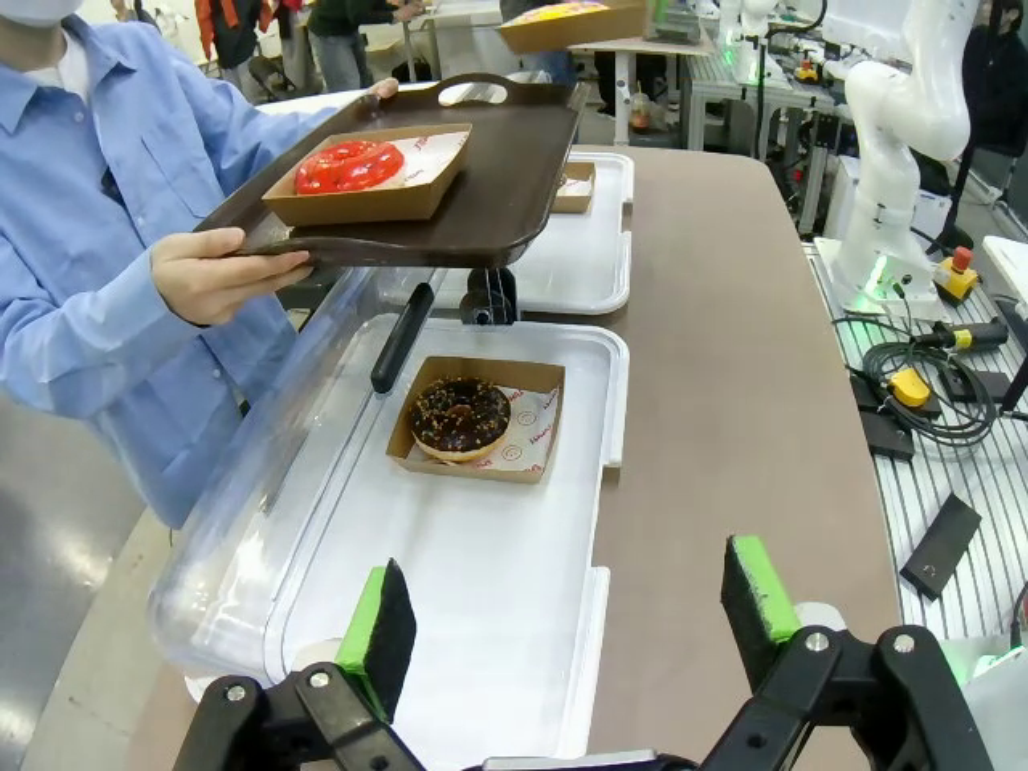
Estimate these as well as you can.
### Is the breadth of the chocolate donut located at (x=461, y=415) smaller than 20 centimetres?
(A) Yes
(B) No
(A)

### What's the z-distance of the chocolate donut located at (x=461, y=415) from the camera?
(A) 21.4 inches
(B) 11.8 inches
(A)

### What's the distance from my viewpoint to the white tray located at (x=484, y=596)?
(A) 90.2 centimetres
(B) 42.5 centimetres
(B)

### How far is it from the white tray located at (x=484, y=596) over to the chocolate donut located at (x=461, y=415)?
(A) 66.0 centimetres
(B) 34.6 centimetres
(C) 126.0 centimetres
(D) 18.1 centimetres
(D)

